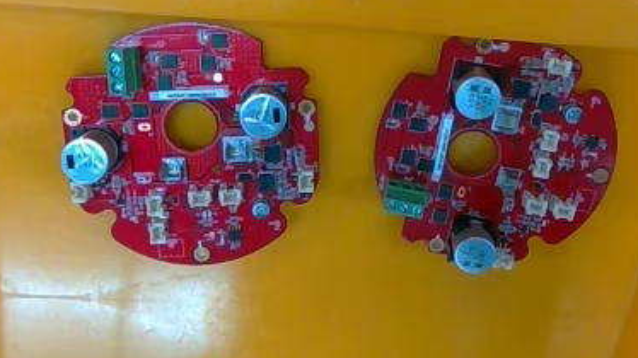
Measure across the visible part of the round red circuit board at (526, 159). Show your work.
Physical size ≈ 9.1 cm
Opposite edges: (375, 149), (613, 165)
Size in pixels = √((613 − 375)² + (165 − 149)²) = 239 px
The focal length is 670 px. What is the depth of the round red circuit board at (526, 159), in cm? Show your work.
Depth = focal length × physical size ÷ size in pixels = 670 × 9.1 ÷ 239 = 25.5 cm
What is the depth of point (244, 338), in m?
0.29
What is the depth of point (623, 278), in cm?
29.5
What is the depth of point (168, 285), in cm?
27.8
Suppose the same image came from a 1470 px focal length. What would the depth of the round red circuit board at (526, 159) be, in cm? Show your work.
Depth = focal length × physical size ÷ size in pixels = 1470 × 9.1 ÷ 239 = 56.0 cm
